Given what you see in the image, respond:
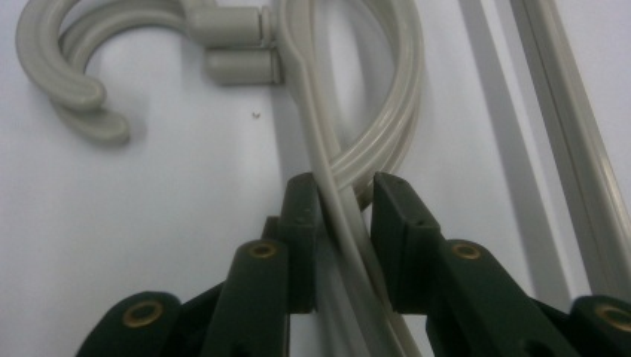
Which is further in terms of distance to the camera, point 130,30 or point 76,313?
point 130,30

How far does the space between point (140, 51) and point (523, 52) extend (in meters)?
0.171

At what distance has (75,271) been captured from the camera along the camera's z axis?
10.1 cm

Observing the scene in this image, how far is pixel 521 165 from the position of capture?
0.442 feet

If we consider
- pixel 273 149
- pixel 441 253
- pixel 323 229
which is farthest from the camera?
pixel 273 149

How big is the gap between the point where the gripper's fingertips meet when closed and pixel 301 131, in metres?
0.031

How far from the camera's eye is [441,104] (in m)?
0.139

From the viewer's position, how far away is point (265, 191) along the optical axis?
4.61 inches

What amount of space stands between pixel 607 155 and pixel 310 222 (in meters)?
0.149

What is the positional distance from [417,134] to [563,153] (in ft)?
0.208

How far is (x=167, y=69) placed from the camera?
0.126 meters

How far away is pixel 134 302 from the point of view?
0.056m

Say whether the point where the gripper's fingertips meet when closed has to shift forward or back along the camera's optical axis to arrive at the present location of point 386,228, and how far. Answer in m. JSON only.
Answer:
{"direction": "back", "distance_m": 0.031}

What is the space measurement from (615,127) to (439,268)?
0.145 metres

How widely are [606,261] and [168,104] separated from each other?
6.90 inches

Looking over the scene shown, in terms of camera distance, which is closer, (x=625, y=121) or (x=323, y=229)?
(x=323, y=229)

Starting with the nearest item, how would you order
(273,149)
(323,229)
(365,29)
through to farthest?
(323,229)
(273,149)
(365,29)

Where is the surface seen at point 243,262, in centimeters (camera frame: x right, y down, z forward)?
(-1.4, 1.6, 6.2)

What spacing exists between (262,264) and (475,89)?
0.419ft

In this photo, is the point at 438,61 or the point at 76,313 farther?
the point at 438,61

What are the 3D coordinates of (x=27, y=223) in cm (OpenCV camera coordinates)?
(-9.2, 1.5, 10.3)

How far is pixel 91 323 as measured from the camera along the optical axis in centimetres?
9.7

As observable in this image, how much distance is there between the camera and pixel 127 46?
0.126 meters

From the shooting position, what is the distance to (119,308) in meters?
0.054

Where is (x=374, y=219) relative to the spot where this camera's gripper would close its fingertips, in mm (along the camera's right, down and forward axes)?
(8, 5, -22)

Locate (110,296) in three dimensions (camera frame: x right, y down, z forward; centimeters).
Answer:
(-6.4, 3.7, 10.0)

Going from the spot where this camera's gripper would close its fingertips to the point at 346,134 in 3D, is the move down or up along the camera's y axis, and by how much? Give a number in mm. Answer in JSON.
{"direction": "up", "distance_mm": 24}
